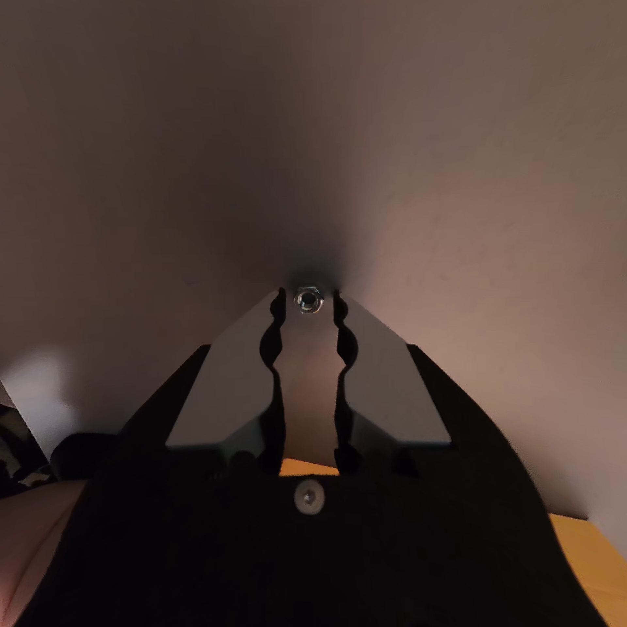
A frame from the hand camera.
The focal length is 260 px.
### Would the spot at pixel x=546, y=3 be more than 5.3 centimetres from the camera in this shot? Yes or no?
Yes

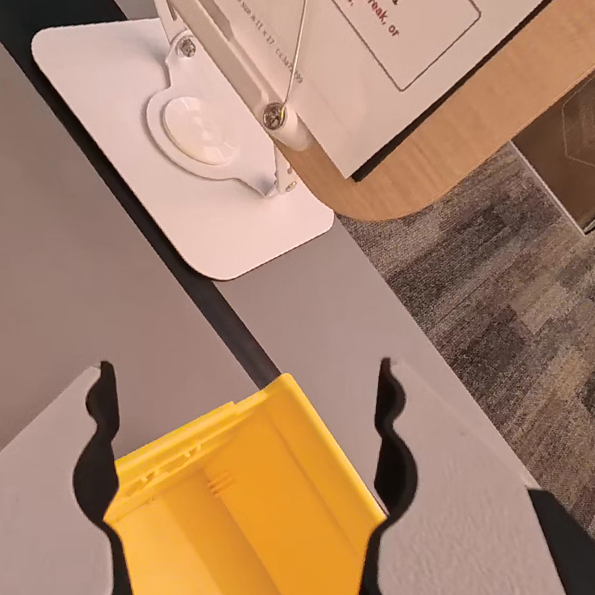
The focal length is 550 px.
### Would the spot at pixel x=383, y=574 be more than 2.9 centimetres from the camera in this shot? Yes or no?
Yes

